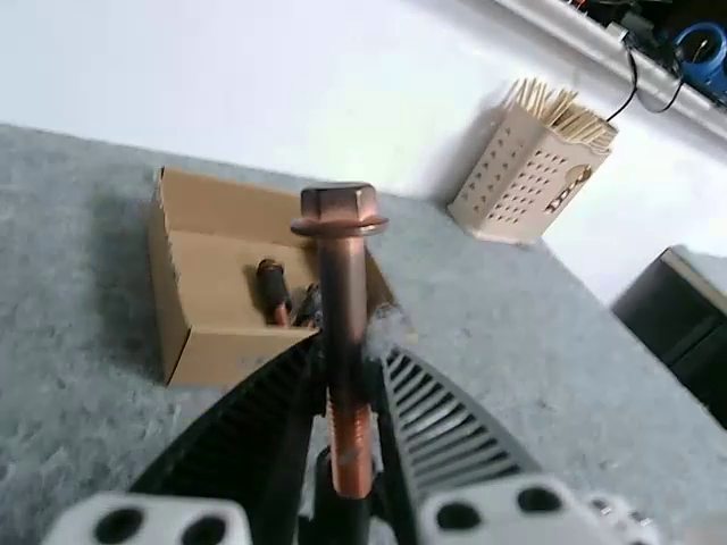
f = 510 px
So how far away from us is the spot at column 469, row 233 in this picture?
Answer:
~66.4 cm
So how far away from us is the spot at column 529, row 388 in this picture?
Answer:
~45.0 cm
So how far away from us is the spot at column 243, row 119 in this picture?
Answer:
~49.0 cm
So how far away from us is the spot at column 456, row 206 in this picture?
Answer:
~68.5 cm
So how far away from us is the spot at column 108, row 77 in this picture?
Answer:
~41.4 cm
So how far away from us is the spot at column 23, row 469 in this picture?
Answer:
~22.2 cm
